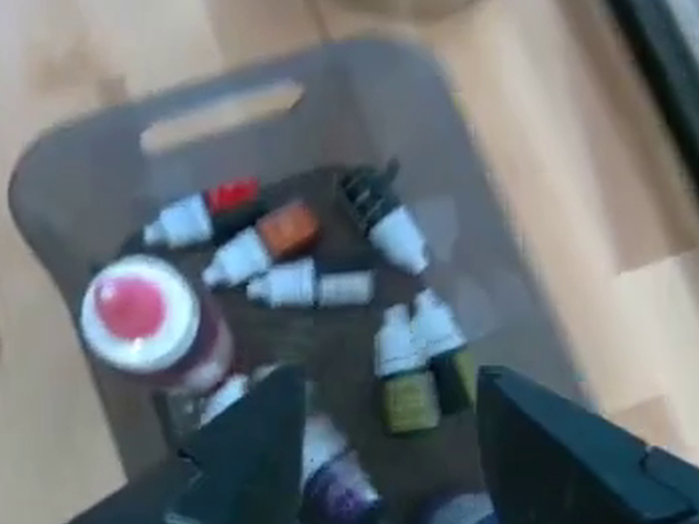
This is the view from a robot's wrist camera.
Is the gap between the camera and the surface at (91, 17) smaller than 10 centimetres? no
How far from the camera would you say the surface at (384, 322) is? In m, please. 0.261 metres
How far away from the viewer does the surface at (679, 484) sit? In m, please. 0.067 metres
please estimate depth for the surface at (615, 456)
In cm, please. 7.4 centimetres
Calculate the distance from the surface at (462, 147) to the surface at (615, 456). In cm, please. 16.7 centimetres
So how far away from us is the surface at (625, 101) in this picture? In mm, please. 309 millimetres
